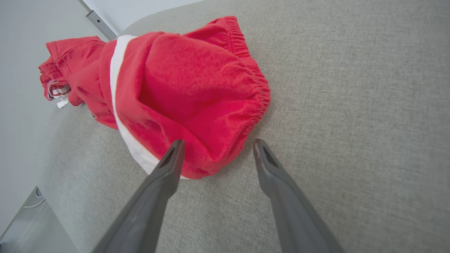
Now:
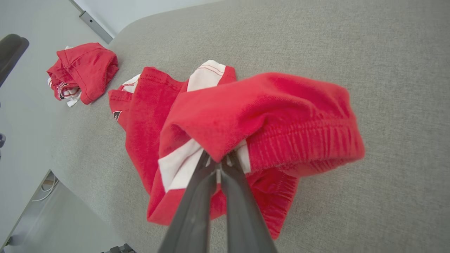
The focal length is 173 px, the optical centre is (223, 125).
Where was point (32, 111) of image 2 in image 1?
[29, 112]
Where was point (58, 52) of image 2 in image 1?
[48, 44]
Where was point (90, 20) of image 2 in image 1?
[98, 20]
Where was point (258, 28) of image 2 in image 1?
[297, 13]
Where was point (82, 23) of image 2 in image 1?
[88, 22]
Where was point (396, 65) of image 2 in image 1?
out of view
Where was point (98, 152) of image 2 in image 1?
[80, 167]
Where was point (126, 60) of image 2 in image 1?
hidden
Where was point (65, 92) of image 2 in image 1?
[54, 91]
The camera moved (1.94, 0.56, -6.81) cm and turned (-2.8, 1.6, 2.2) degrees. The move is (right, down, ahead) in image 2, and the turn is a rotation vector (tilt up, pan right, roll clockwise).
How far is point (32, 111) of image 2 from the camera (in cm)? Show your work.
In image 1: (29, 112)
Lens distortion: too large to triangulate
Depth ≈ 70.0 cm
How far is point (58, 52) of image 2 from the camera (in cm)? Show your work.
In image 1: (48, 44)
Lens distortion: too large to triangulate
Depth ≈ 33.4 cm
